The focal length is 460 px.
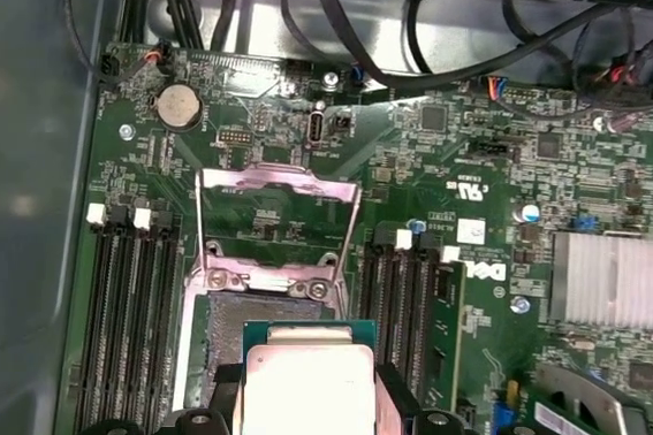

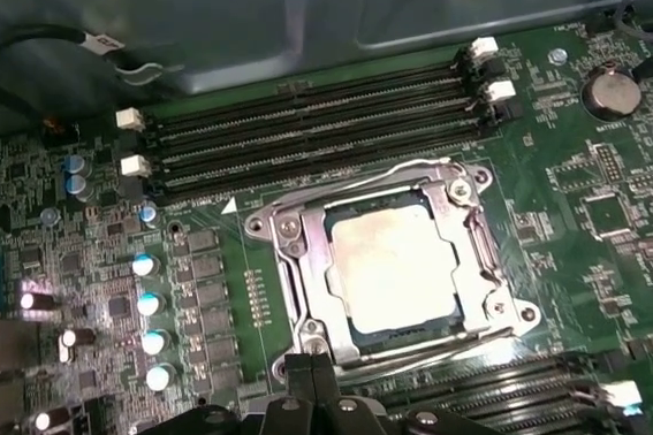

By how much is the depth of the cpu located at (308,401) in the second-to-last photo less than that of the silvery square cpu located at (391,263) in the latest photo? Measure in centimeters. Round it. 3 cm
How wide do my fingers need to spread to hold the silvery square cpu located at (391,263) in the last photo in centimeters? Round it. 5 cm
